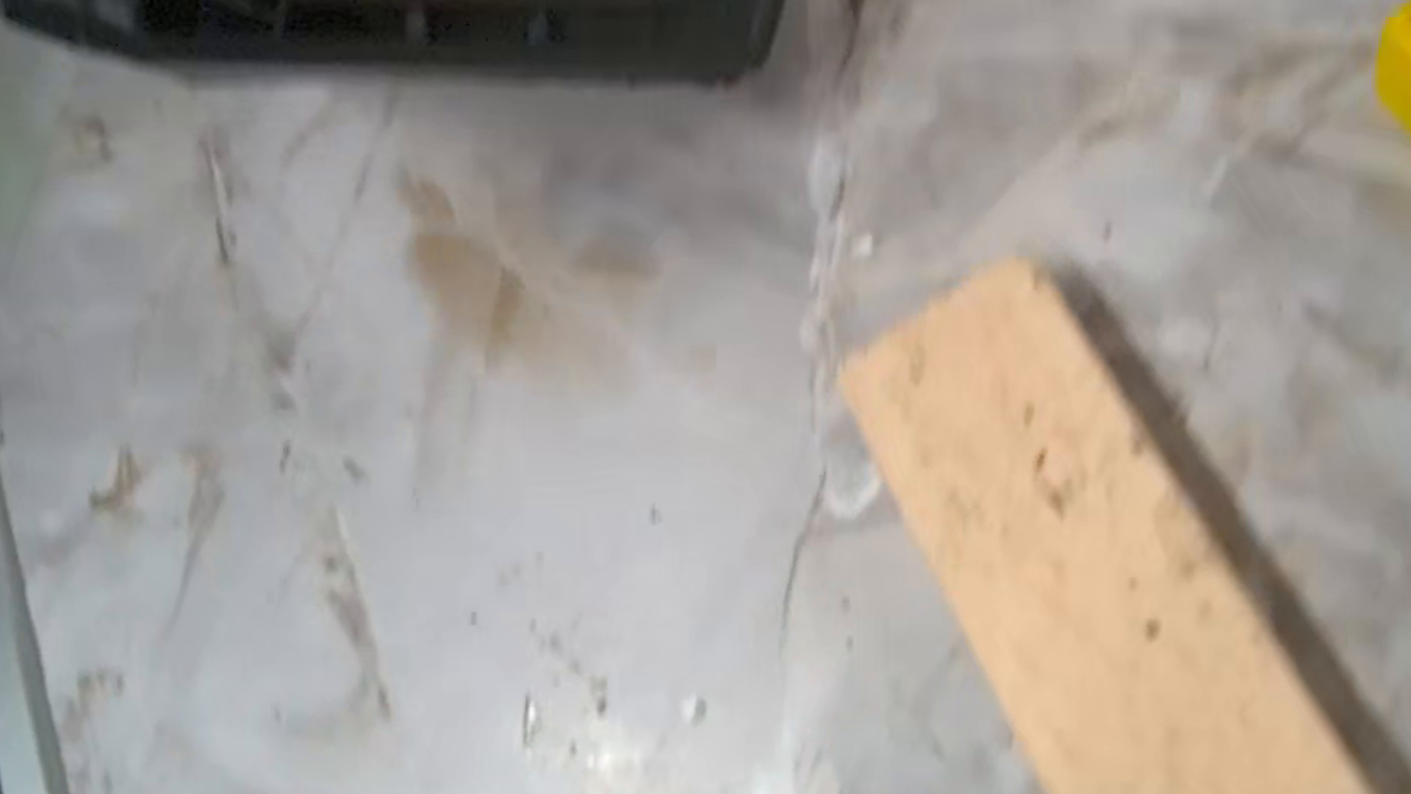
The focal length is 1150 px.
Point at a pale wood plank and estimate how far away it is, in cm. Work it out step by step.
Pixel: (1147, 659)
Opposite edges: (1015, 733), (1253, 598)
Span in pixels = √((1253 − 1015)² + (733 − 598)²) = 274 px
Real span ≈ 2.9 cm
Depth = focal length × real span ÷ span in pixels = 1150 × 2.9 ÷ 274 = 12.2 cm
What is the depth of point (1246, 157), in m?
0.15
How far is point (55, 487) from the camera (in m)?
0.21
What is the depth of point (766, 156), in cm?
18.0
